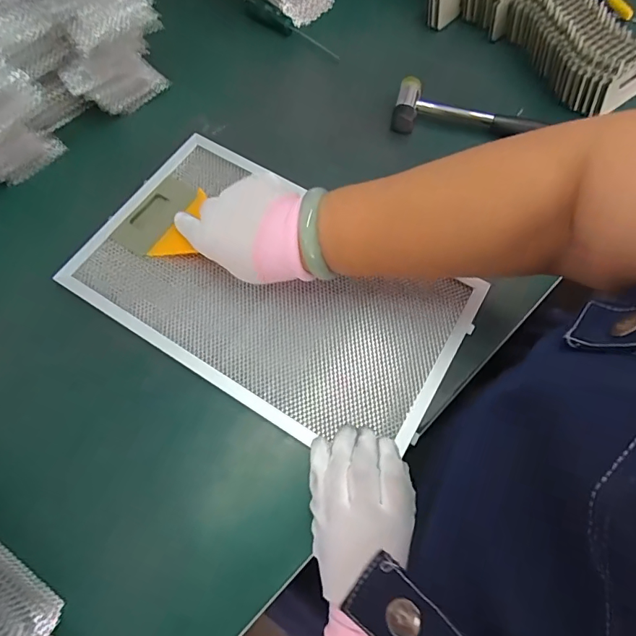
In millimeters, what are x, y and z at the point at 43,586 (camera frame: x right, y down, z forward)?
(-197, 193, 321)

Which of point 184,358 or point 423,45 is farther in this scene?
point 423,45

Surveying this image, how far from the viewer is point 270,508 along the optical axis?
13.78 inches

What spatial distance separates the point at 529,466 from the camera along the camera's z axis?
224 mm

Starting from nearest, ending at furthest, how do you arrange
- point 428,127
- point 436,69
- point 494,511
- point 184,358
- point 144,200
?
point 494,511
point 184,358
point 144,200
point 428,127
point 436,69

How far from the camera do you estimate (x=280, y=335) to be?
39.3cm

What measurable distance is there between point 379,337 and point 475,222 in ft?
0.478

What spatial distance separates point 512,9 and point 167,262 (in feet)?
1.565

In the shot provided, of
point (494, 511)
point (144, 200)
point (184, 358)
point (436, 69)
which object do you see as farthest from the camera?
point (436, 69)

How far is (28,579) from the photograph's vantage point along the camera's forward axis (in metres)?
0.320

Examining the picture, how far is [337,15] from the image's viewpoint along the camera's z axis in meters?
0.555

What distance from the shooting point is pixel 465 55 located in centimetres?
53.8

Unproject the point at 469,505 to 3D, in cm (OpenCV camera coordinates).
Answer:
(8.2, 10.2, 24.3)

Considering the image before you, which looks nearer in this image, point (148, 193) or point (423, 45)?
point (148, 193)

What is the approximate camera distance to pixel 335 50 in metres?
0.528

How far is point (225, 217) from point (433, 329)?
0.205 m

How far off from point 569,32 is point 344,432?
47.6 cm

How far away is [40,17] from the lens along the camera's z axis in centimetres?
39.3

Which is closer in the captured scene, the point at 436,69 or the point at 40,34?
the point at 40,34

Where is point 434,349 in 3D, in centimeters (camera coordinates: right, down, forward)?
(10.2, 2.8, 39.2)

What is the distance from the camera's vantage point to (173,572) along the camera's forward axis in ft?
1.102

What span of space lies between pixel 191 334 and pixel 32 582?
21.1 cm

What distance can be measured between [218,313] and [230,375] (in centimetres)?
5.8
